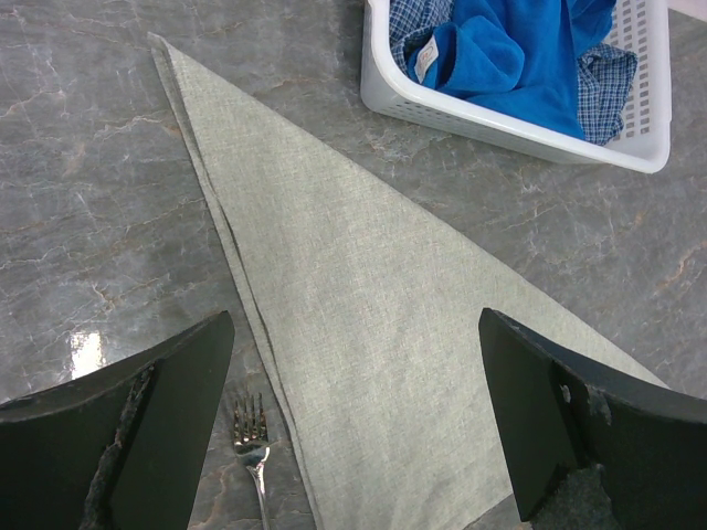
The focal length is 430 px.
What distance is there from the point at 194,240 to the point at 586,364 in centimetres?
30.2

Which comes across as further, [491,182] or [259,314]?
[491,182]

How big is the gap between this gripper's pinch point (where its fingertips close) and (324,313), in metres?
0.226

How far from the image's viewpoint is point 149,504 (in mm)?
92

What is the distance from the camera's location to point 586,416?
0.080 meters

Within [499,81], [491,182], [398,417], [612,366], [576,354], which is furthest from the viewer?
[612,366]

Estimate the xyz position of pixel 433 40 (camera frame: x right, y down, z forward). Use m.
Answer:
(0.054, -0.167, 0.318)

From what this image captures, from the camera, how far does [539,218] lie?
0.501 m

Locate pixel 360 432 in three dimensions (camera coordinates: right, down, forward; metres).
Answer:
(0.001, 0.145, 0.378)

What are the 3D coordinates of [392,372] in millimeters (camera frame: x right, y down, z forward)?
(30, 97, 396)

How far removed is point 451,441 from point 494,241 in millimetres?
210

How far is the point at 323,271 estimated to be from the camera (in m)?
0.376

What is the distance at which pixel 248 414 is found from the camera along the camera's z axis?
0.340 meters

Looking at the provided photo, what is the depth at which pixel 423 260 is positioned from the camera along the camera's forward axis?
42.0cm

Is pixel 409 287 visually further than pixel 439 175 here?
No

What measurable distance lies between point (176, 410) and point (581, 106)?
49.9 centimetres

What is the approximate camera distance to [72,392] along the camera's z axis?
8.1 cm

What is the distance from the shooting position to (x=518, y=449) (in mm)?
113

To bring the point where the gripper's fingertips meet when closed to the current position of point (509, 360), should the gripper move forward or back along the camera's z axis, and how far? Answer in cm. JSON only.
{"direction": "back", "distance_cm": 2.9}

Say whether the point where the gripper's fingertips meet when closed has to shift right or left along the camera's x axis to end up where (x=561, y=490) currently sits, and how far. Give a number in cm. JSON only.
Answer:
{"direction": "right", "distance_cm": 4.4}

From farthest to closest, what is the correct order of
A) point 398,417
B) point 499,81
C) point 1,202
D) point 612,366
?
point 612,366 > point 398,417 > point 499,81 > point 1,202

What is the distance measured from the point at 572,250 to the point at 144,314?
0.467 meters

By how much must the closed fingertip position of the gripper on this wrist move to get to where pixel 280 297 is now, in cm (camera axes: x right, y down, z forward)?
(-6.4, 0.7, 20.9)

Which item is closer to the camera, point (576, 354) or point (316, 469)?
point (576, 354)

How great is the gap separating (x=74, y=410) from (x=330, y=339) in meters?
0.307

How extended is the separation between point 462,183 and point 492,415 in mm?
242

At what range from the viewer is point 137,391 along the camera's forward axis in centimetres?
8.7
